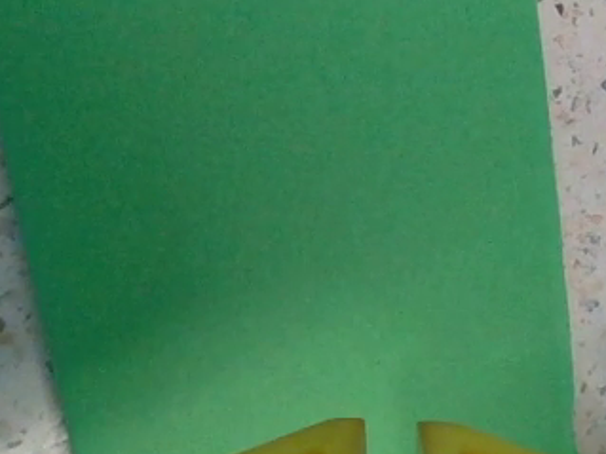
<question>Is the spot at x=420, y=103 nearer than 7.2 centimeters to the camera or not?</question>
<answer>no</answer>
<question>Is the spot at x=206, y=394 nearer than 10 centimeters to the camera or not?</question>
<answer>no</answer>
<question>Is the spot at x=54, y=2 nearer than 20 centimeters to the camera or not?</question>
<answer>yes</answer>
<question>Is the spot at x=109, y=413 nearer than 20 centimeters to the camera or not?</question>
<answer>yes</answer>
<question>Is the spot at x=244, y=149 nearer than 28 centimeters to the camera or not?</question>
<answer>yes</answer>
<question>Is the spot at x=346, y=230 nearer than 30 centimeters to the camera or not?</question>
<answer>yes</answer>
